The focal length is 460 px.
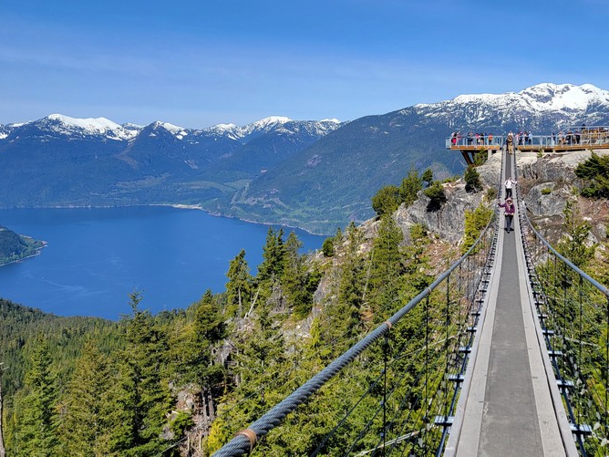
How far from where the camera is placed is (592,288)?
18.8 m

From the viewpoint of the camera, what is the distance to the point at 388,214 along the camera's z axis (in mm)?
39800

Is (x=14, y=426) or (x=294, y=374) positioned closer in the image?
(x=294, y=374)

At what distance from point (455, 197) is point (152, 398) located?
77.6 ft

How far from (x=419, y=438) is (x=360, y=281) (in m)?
27.1

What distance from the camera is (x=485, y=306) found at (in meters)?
8.95

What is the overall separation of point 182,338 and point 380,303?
20.1 m

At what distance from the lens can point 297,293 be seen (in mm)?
41347

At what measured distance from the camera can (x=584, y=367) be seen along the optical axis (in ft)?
29.9

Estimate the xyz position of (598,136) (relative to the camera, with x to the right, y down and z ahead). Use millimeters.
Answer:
(19534, -6110, 30151)

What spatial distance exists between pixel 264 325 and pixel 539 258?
12824 millimetres

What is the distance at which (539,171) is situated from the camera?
29159 millimetres

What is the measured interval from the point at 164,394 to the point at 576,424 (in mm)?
27524

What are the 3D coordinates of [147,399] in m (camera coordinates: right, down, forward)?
(-8.96, 9.78, 26.65)

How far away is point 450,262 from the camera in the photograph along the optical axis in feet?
88.5

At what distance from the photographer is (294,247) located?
5509 centimetres

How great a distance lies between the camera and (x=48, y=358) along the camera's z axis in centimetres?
4210

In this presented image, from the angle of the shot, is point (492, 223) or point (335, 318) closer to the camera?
point (492, 223)

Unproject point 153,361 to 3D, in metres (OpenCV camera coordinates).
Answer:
(-11.09, 9.81, 34.37)

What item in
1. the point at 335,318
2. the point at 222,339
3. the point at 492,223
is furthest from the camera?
the point at 222,339

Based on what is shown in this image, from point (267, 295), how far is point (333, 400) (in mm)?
26257

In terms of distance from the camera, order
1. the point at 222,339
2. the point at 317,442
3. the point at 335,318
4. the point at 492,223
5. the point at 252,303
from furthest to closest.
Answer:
the point at 252,303, the point at 222,339, the point at 335,318, the point at 492,223, the point at 317,442

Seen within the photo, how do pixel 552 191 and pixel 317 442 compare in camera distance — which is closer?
pixel 317 442
